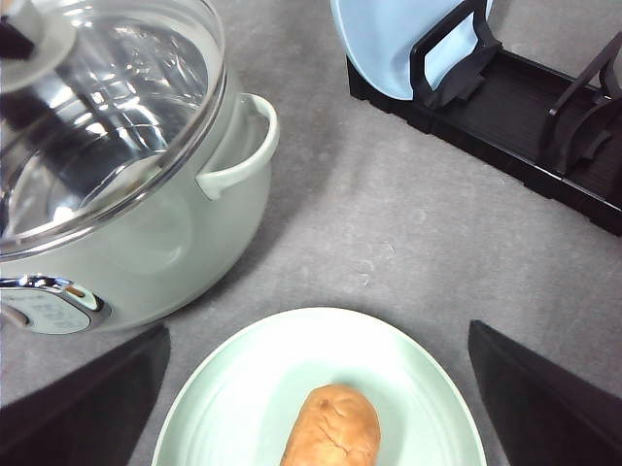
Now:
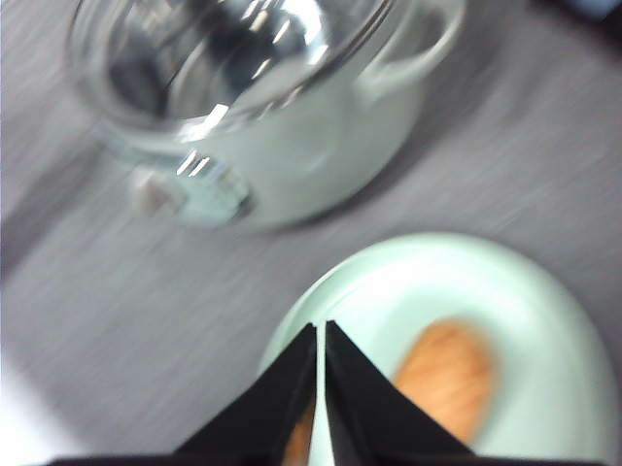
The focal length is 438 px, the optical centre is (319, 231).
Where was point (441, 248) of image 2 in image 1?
[308, 319]
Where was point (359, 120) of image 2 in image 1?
[208, 213]
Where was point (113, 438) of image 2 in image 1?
out of view
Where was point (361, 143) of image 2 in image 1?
[215, 233]
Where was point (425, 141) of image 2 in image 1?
[280, 222]
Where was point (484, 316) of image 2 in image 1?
[357, 377]
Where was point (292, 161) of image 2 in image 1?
[144, 261]
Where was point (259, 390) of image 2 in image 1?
on the gripper
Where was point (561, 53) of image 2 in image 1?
[379, 136]
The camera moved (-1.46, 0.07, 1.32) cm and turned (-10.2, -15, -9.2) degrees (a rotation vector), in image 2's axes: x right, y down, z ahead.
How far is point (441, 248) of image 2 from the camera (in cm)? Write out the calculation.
Match in image 1: (308, 319)
Lens distortion: small
With the camera's turn undone = (308, 319) rotated by (10.2, 15, 9.2) degrees = (416, 247)
Disparity in x = 416 - 441 = -25 px
Pixels from centre = 416 - 319 = 97 px
Depth = (focal length · move right - pixels from centre · move ahead) / disparity = (438 · (-1.46) - 97 · 1.32) / (-25) = (-639.48 - 128.04) / (-25) = -767.52 / (-25) = 30.7 cm
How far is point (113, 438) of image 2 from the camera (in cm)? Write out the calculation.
Match in image 1: out of view, so can't triangulate
Estimated depth ≈ 32.9 cm
